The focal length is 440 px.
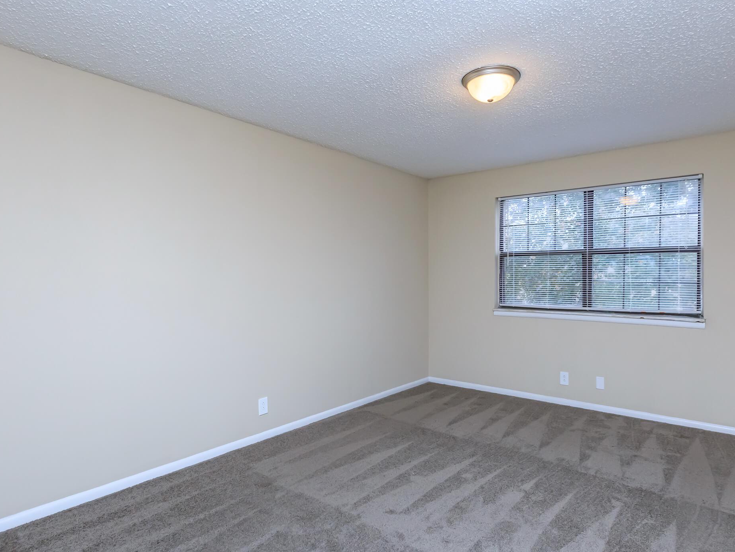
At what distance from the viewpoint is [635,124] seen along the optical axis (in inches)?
133

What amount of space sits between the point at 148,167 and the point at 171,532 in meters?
2.11

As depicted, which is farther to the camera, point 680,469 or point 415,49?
point 680,469

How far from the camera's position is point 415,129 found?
11.5 feet

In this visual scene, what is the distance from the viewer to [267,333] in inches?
139

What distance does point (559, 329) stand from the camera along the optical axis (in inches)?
172

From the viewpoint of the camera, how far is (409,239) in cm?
502

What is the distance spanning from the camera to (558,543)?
2090mm

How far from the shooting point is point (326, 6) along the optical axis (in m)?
1.93

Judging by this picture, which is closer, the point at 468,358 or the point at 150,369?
the point at 150,369

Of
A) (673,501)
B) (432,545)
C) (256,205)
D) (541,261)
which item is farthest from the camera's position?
(541,261)

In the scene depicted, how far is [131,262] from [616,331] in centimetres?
400

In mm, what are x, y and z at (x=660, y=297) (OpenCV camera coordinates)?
(2559, 192, 3892)

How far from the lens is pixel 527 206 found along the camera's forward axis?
15.3 feet

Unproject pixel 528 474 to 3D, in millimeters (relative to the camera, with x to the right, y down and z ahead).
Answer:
(1036, 1281, 2826)

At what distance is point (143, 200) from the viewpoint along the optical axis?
281 centimetres

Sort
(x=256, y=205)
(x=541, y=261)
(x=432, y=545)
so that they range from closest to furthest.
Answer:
(x=432, y=545), (x=256, y=205), (x=541, y=261)

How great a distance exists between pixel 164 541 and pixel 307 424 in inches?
69.0

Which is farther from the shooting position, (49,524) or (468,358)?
(468,358)

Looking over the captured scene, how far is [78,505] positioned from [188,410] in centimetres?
78

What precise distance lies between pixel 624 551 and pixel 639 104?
2.68m

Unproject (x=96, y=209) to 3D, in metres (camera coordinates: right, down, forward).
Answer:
(-1.58, -0.38, 2.60)

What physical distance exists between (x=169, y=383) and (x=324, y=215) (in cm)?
191
